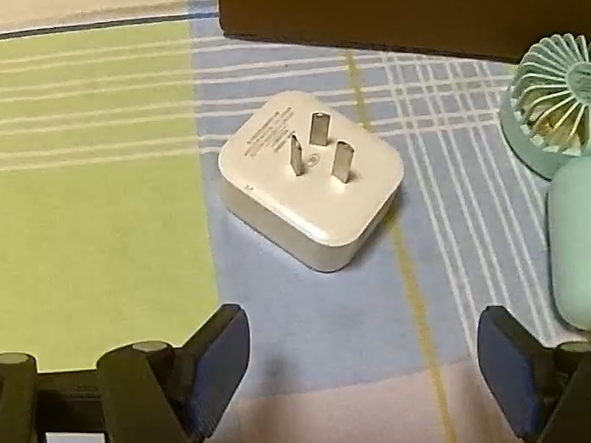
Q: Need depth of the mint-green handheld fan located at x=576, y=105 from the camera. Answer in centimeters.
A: ~24.8 cm
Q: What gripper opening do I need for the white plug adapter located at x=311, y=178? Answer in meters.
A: ~0.061 m
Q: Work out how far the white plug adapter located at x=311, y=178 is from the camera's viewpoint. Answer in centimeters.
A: ~22.1 cm
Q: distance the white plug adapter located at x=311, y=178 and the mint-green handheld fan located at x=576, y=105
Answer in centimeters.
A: ~11.2 cm
